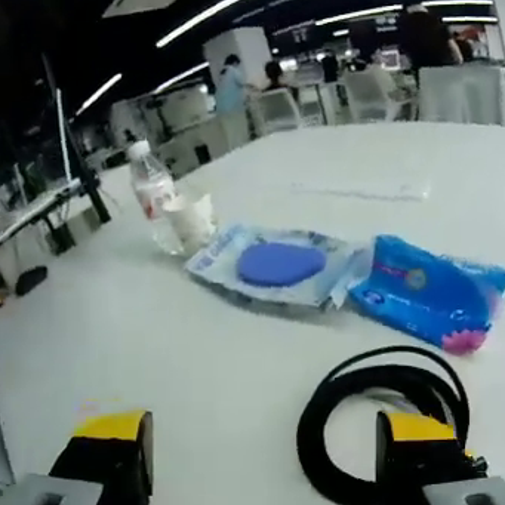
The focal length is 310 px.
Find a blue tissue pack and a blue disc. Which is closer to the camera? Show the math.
Blue tissue pack: at (428, 293), depth ≈ 23.6 cm
Blue disc: at (280, 264), depth ≈ 34.2 cm
Compare the depths: 23.6 < 34.2
Closer: blue tissue pack
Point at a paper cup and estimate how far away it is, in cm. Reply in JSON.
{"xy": [191, 219], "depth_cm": 39.3}
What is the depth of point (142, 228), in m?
0.641
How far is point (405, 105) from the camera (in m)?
2.453
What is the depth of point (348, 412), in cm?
19.0
